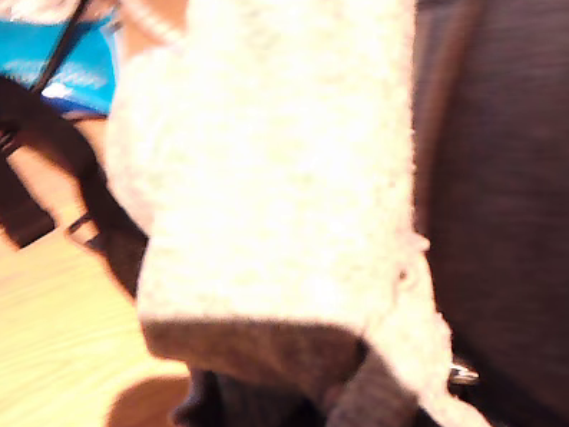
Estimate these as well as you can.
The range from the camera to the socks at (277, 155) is 10.5 cm.
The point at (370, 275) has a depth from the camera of 9.4 cm.
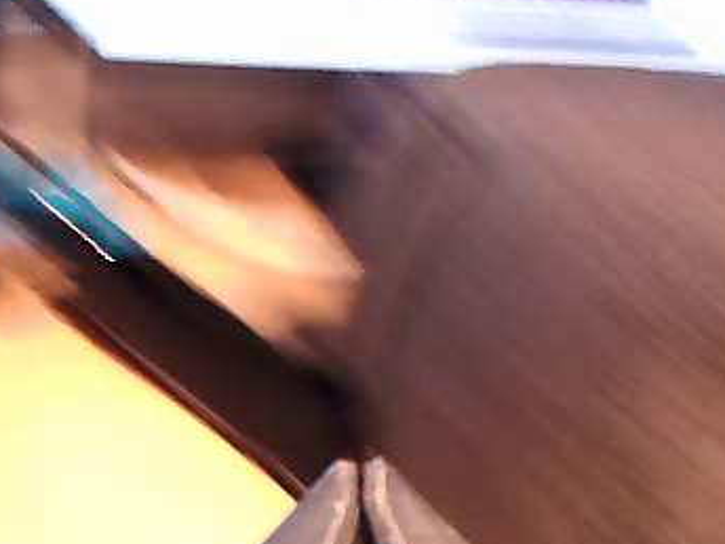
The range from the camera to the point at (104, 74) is 67.1 cm.
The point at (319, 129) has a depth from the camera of 75.6 cm.
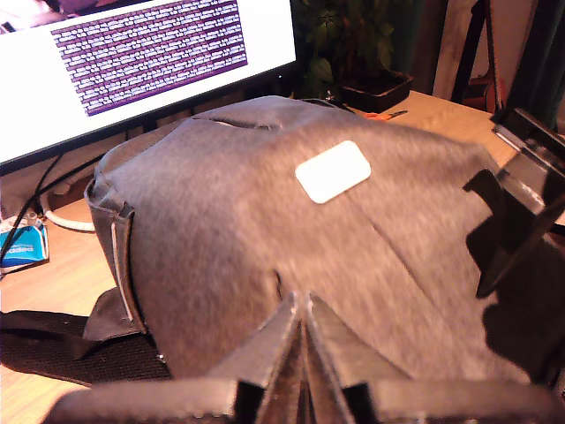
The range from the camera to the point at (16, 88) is 48.9 cm.
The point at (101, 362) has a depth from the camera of 41.3 cm.
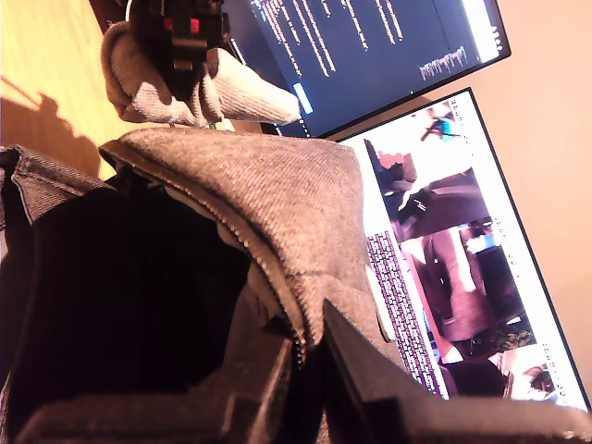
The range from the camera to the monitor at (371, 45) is 58.8 cm.
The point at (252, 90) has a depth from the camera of 35.1 cm.
